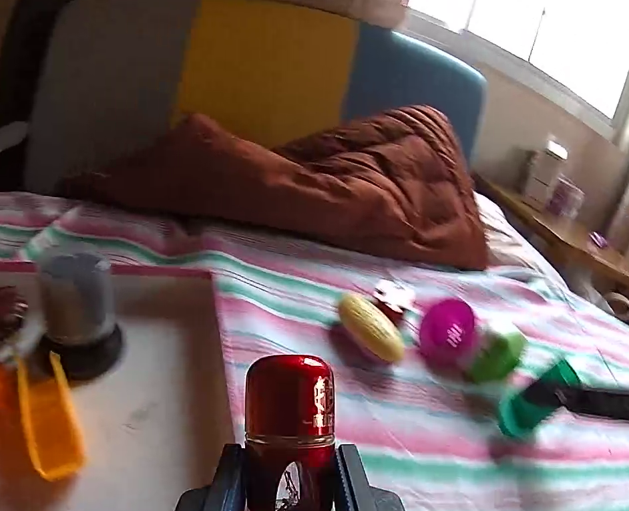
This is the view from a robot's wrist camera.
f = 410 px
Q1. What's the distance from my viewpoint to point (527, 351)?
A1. approximately 38.8 centimeters

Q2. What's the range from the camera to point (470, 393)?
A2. approximately 29.8 centimeters

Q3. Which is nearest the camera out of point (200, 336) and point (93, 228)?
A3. point (200, 336)

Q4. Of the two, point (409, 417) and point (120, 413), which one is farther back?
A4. point (409, 417)

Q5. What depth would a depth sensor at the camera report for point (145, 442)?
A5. approximately 17.3 centimeters

